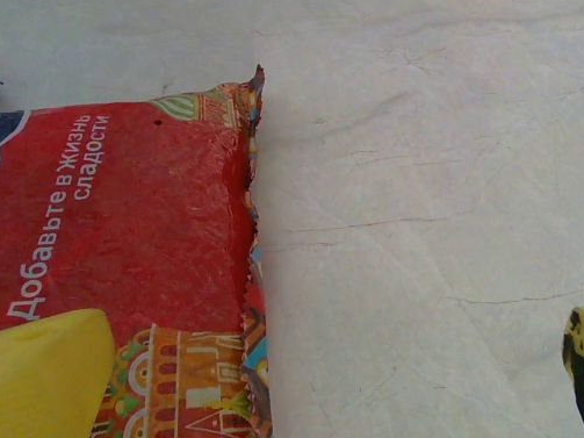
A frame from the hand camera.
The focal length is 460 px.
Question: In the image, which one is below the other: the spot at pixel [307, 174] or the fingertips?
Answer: The fingertips.

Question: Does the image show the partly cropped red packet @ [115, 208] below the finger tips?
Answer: No.

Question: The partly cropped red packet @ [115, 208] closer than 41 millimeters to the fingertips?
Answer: No.

